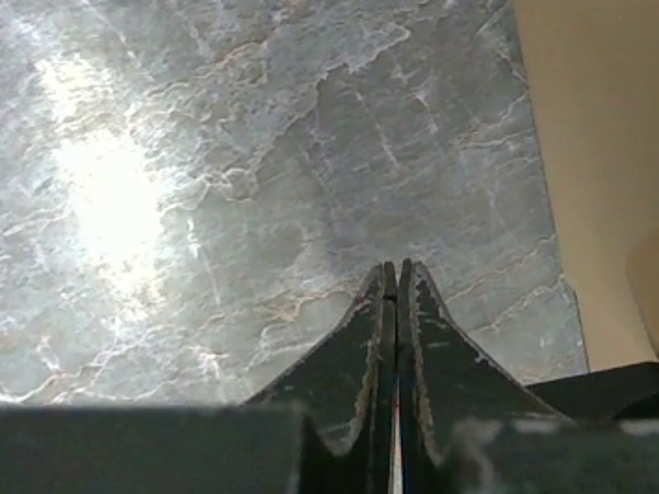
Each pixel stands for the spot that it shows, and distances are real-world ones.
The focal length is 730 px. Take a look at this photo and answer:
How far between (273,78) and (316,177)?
32 mm

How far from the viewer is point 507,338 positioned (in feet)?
0.814

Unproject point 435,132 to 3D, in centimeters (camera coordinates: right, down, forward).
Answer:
(3.2, -3.4, 21.4)

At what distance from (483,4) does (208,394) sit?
0.482 feet

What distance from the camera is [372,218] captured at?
22.3 centimetres

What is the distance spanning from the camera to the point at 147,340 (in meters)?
0.229

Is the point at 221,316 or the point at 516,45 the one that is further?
the point at 221,316

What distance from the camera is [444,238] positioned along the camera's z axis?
0.229 m

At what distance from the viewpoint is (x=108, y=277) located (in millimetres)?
219

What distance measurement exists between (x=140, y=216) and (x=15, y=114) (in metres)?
0.042

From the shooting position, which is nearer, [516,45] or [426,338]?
[426,338]

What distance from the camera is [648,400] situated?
0.108 metres

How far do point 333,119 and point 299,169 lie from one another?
0.70 inches

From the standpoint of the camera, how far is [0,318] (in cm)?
22.0

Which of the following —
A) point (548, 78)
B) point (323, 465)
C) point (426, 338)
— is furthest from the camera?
point (548, 78)

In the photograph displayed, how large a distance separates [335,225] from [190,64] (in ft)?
0.207

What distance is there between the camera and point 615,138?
158mm

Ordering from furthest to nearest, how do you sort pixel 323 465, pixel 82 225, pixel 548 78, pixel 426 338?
1. pixel 82 225
2. pixel 548 78
3. pixel 426 338
4. pixel 323 465

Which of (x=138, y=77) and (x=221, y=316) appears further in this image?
(x=221, y=316)

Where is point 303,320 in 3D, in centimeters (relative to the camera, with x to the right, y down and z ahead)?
(-0.8, 2.3, 23.4)

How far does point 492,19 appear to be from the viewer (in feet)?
0.663

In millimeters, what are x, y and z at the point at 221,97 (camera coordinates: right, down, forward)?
(-29, -41, 202)

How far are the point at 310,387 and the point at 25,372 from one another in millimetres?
168
